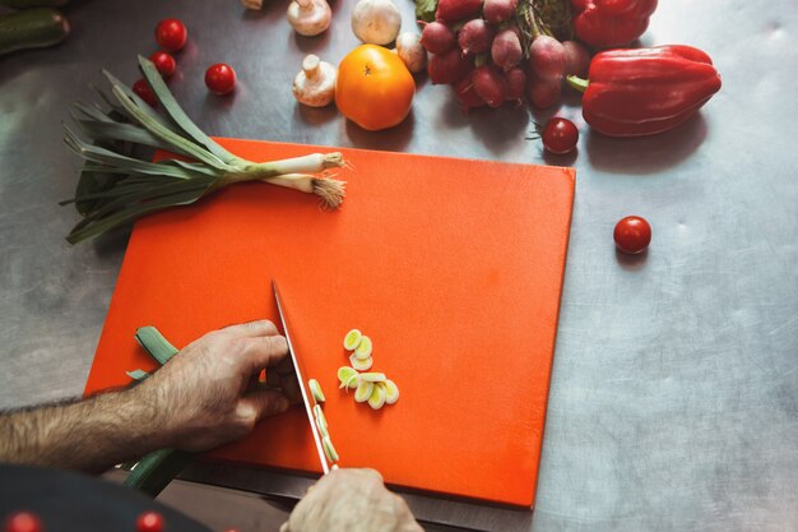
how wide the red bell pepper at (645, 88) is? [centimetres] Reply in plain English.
Side to side, the width of the red bell pepper at (645, 88) is about 7.5 centimeters.
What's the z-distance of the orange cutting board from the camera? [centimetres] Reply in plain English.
The distance between the lens and the orange cutting board is 103.8 centimeters.
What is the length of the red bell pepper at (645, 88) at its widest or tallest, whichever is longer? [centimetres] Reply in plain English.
The longest side of the red bell pepper at (645, 88) is approximately 12.1 centimeters.
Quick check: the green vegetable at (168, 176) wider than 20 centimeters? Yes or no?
No
